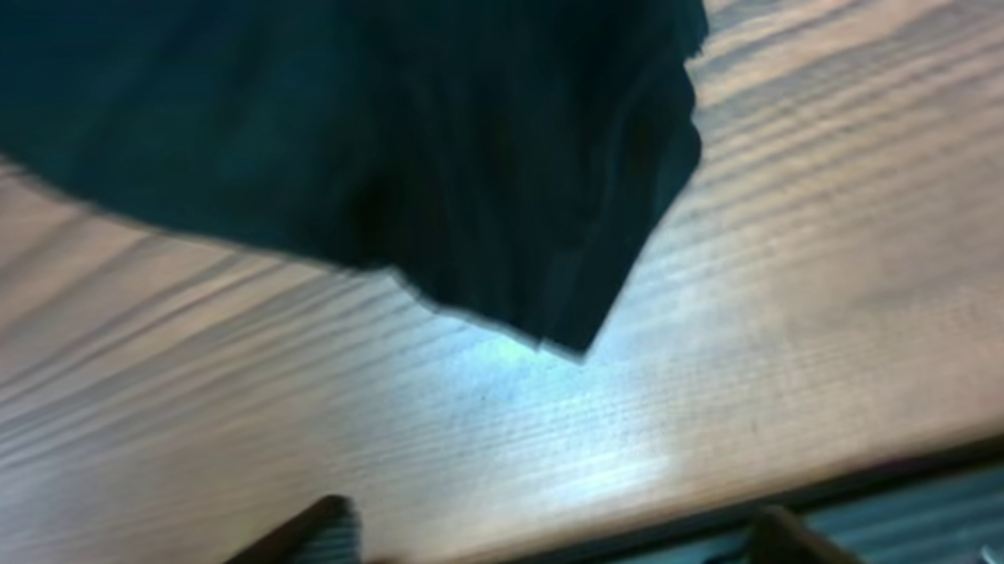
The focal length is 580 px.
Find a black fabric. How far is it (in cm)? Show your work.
Location: (450, 140)
Opposite edges: (40, 174), (689, 174)
Size in the image = 689 - 40 = 649 px
Real size ≈ 18.3 cm
Distance = focal length · real size / size in the image = 580 · 18.3 / 649 = 16.4 cm
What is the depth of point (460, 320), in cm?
19.7
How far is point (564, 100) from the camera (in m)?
0.163
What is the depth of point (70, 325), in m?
0.180
